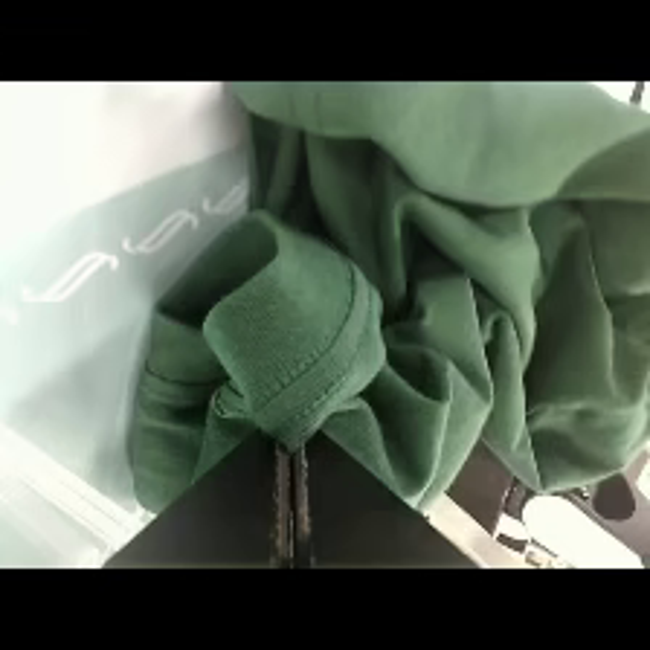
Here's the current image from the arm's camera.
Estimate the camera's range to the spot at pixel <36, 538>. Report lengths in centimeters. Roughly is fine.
I'd estimate 23 cm.
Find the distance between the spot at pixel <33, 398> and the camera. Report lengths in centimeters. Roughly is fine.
20 cm or so.
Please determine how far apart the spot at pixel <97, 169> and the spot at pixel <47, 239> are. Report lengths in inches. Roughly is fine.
~1 in
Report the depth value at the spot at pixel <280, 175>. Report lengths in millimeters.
It's 241 mm away.
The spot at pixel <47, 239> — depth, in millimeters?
It's 182 mm away.
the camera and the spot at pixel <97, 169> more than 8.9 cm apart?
yes
